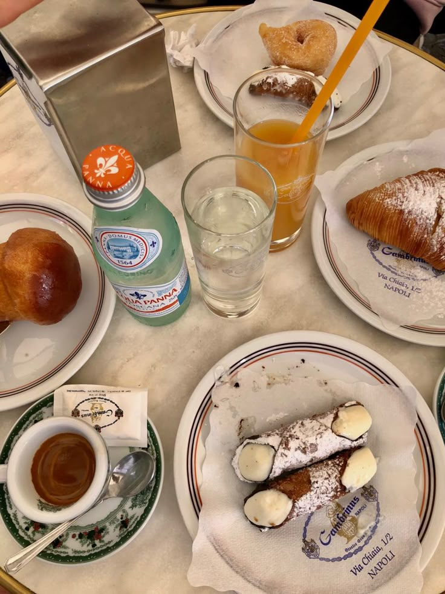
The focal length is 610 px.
Question: Test: the glass of orange juice at pixel 275,140 width greater than 98 mm?
A. Yes
B. No
Answer: B.

Question: the glass bottle of sparkling water at pixel 135,238 how wide
A. 121 mm
B. 55 mm
Answer: B.

Question: Sanity check: how long is the metal teaspoon at pixel 115,487 really?
A. 125 mm
B. 221 mm
Answer: A.

Question: I'd like to know the width of the glass of water at pixel 230,230.
A. 41 mm
B. 59 mm
C. 85 mm
Answer: B.

Question: Tell me how long the plate with colored rim stripe at pixel 346,111 is, end to end.
A. 179 mm
B. 98 mm
C. 326 mm
Answer: A.

Question: what depth is the glass of orange juice at pixel 275,140 at
A. 248 mm
B. 471 mm
C. 1705 mm
D. 896 mm
Answer: B.

Question: hey which is further back, the glass of water at pixel 230,230 or the glass bottle of sparkling water at pixel 135,238
A. the glass bottle of sparkling water
B. the glass of water
Answer: B.

